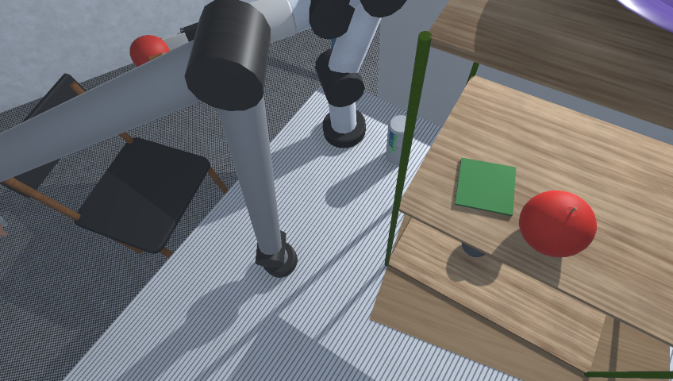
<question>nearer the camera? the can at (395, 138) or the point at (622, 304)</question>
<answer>The point at (622, 304) sits closer.</answer>
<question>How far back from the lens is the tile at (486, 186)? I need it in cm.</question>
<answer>Its depth is about 52 centimeters.</answer>
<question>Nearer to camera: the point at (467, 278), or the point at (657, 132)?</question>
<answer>The point at (467, 278), by the look of it.</answer>
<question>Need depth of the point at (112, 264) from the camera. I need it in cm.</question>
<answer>I'd estimate 185 centimeters.</answer>
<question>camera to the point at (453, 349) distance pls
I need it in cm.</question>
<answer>Somewhere near 71 centimeters.</answer>
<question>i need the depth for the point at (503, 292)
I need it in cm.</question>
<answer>Maybe 75 centimeters.</answer>
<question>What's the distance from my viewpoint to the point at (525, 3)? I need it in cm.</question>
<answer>Roughly 26 centimeters from the viewpoint.</answer>
